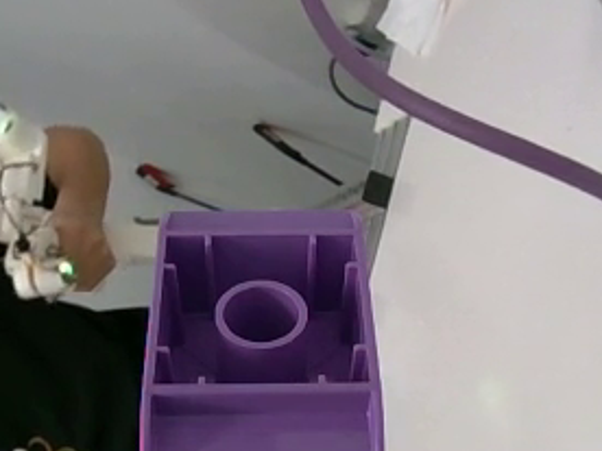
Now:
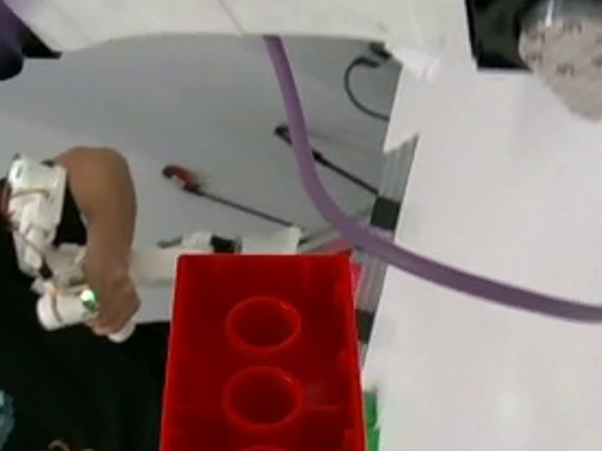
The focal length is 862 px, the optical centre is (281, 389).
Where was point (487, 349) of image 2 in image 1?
[489, 313]
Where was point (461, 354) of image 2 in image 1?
[460, 321]
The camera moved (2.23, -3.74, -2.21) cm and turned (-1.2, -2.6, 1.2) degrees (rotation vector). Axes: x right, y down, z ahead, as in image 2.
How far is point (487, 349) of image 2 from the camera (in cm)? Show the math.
Match in image 1: (489, 313)
Lens distortion: small
With the camera's turn undone = (489, 313) rotated by (1.2, 2.6, -1.2) degrees = (530, 289)
Shift in y = 289 - 349 = -60 px
Pixels from centre = 289 - 389 = -100 px
Depth = (focal length * move down - pixels from centre * move ahead) / shift = (862 * (-3.74) - (-100) * (-2.21)) / (-60) = (-3223.88 - 221) / (-60) = -3444.88 / (-60) = 57.4 cm
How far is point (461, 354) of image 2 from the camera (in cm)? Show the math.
Match in image 1: (460, 321)
Lens distortion: small
With the camera's turn undone = (460, 321) rotated by (1.2, 2.6, -1.2) degrees = (500, 298)
Shift in y = 298 - 354 = -56 px
Pixels from centre = 298 - 389 = -91 px
Depth = (focal length * move down - pixels from centre * move ahead) / shift = (862 * (-3.74) - (-91) * (-2.21)) / (-56) = (-3223.88 - 201.11) / (-56) = -3424.99 / (-56) = 61.2 cm
